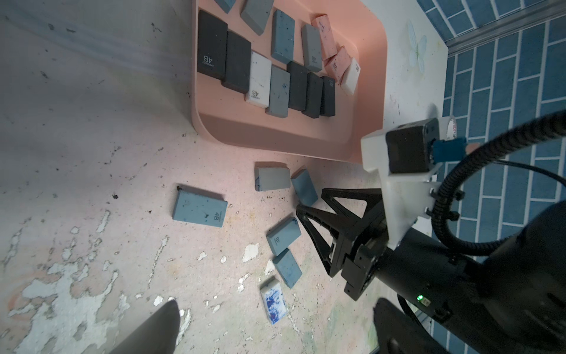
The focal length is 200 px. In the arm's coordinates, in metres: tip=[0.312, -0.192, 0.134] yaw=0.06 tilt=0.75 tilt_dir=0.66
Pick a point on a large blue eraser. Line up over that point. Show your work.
Large blue eraser: at (200, 209)
Spot straight below the gripper: (199, 238)
Gap right in the picture ≈ 0.000 m
Gap up in the picture ≈ 0.028 m
Picture right, in the arm's axes = (cos(yaw), sin(yaw)) = (cos(0.06), sin(0.06)) = (0.998, 0.060)
Picture up, in the arm's axes = (-sin(yaw), cos(yaw)) = (-0.060, 0.998)
Move = gap right * picture right + gap up * picture up = 0.000 * (0.998, 0.060) + 0.028 * (-0.060, 0.998) = (-0.002, 0.028) m
Target = tip + move = (0.312, -0.192) + (-0.002, 0.028) = (0.310, -0.164) m
Length of the move = sqrt((-0.002)^2 + 0.028^2) = 0.028 m
Already lined up (within 0.02 m)? 0.028 >= 0.02, so no
